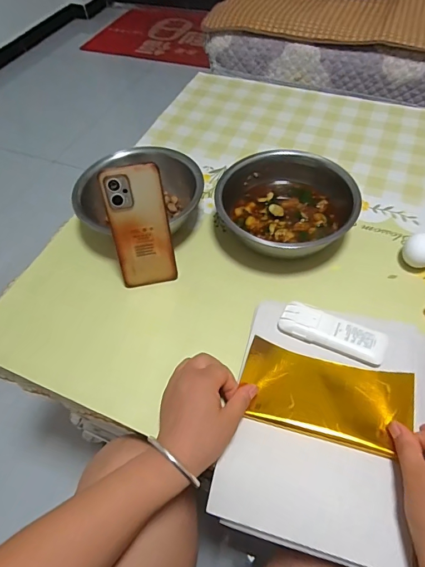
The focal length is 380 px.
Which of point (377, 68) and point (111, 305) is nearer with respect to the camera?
point (111, 305)

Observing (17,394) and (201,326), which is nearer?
(201,326)

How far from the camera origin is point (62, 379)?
500 millimetres

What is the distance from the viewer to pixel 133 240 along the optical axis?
512 mm

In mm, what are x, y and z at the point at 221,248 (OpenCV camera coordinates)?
(13, -53, 584)

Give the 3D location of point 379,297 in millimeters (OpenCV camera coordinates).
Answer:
(228, 19, 523)

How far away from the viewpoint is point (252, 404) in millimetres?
422

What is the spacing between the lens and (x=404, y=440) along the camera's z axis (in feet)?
1.226

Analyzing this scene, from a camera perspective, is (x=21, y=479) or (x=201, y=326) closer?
(x=201, y=326)

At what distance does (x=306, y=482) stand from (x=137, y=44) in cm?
258.6

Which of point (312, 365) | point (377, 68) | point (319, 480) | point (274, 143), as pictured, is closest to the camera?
point (319, 480)

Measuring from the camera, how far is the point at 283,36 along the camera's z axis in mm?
1191

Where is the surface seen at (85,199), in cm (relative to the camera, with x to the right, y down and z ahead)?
(-19.6, -13.1, 59.5)

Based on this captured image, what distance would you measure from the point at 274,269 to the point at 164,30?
96.93 inches

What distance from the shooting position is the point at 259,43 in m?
1.220

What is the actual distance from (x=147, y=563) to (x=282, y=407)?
8.13 inches

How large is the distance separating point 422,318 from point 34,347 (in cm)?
50.4

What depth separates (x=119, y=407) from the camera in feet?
1.611

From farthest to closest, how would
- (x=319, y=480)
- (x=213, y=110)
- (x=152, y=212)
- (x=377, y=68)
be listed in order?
(x=377, y=68)
(x=213, y=110)
(x=152, y=212)
(x=319, y=480)

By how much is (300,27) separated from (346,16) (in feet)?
0.479

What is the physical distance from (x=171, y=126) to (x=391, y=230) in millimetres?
475

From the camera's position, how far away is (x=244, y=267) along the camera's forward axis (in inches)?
22.35

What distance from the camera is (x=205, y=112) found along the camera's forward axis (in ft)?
2.679
